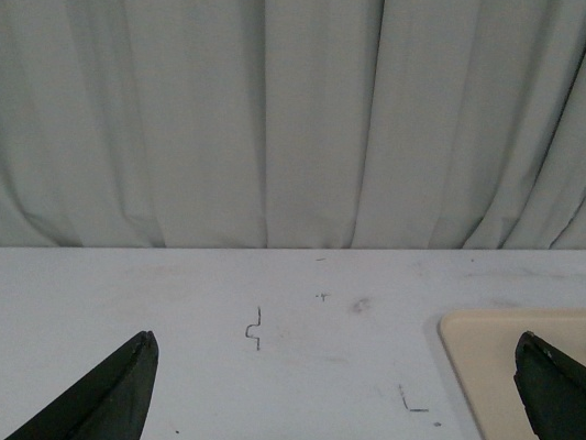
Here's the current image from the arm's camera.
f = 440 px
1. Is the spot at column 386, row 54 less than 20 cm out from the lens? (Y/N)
N
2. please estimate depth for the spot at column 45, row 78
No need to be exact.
approximately 47 cm
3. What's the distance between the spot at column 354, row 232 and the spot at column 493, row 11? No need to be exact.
approximately 29 cm
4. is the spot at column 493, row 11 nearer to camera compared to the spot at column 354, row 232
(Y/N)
Y
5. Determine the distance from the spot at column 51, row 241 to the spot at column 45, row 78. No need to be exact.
approximately 24 cm
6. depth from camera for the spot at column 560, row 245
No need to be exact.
approximately 63 cm
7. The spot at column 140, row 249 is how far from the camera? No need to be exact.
approximately 61 cm
